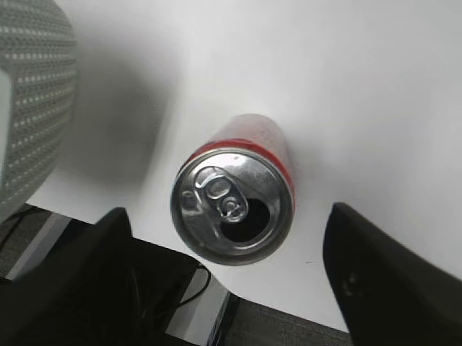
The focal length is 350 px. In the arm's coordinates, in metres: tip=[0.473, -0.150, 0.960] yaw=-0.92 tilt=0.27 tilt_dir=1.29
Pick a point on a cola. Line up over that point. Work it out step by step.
Cola: pixel (234, 202)
Where the gripper would land: (239, 204)
Error right in the picture ~ -0.002 m
Error up in the picture ~ 0.000 m
Picture right, in the arm's axes = (cos(yaw), sin(yaw)) = (cos(-0.92), sin(-0.92)) = (0.606, -0.796)
Picture up, in the arm's axes = (-sin(yaw), cos(yaw)) = (0.796, 0.606)
Move = error right * picture right + error up * picture up = -0.002 * (0.606, -0.796) + 0.000 * (0.796, 0.606) = (-0.001, 0.002) m
New position = tip + move = (0.473, -0.150) + (-0.001, 0.002) = (0.472, -0.148) m
Length of the move = sqrt((-0.001)**2 + 0.002**2) = 0.002 m
Already lined up (within 0.02 m)? 0.002 < 0.02, so yes
